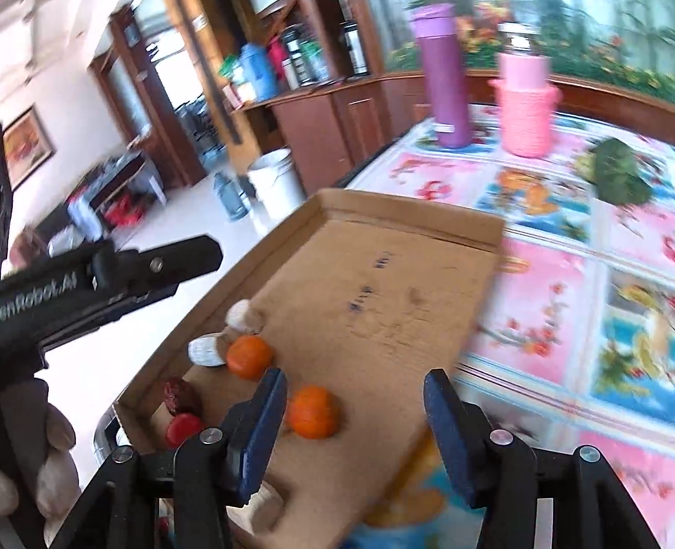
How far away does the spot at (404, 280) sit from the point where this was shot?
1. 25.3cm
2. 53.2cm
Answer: 1. 25.3cm
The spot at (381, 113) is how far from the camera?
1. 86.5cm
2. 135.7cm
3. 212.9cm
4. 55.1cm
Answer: 2. 135.7cm
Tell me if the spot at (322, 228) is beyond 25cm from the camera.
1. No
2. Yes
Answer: 2. Yes
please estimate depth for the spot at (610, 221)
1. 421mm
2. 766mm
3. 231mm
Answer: 3. 231mm
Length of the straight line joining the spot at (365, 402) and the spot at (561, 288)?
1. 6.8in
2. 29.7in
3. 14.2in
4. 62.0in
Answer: 1. 6.8in
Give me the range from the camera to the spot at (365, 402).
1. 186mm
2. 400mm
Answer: 1. 186mm
